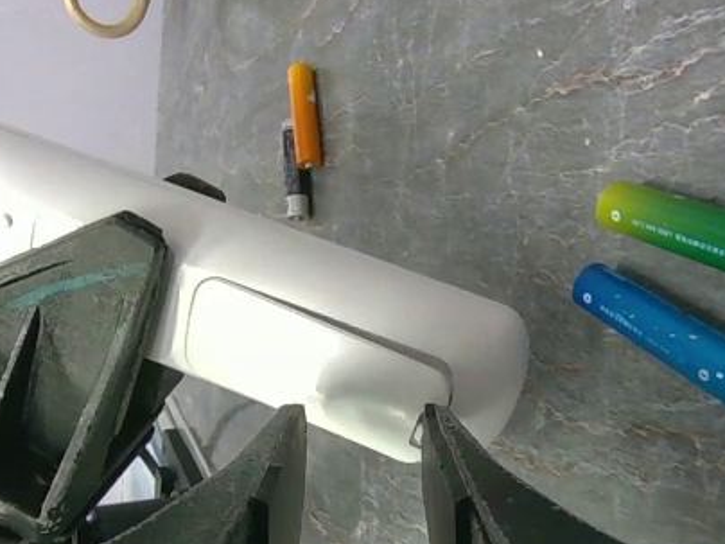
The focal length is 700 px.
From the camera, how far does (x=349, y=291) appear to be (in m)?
0.151

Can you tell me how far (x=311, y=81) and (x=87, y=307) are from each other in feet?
0.550

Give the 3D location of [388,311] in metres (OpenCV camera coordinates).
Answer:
(0.006, 0.009, 0.149)

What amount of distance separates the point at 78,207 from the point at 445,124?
4.20 inches

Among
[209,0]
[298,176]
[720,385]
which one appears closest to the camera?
[720,385]

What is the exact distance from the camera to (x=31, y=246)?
0.528 ft

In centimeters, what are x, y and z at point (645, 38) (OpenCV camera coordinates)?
(5.8, -4.8, 14.7)

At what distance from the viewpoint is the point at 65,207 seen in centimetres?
15.7

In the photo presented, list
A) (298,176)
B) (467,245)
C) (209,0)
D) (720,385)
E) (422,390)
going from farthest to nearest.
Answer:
(209,0)
(298,176)
(467,245)
(422,390)
(720,385)

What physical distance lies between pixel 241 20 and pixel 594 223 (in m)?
0.288

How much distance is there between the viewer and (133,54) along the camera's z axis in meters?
0.610

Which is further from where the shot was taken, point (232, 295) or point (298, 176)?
point (298, 176)

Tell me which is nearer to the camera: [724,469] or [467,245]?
[724,469]

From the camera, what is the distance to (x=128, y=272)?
148 mm

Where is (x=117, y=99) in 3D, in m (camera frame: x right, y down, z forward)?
(-0.211, -0.147, 0.619)

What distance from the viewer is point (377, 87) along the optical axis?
0.249 m

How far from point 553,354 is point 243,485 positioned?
95 mm

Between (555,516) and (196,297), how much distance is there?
95 mm

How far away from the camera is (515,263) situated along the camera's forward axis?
0.181 metres

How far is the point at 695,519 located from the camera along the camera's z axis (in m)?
0.130

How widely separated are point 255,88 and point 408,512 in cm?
23.4

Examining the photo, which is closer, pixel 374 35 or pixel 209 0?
pixel 374 35

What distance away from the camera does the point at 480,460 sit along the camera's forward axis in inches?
4.23
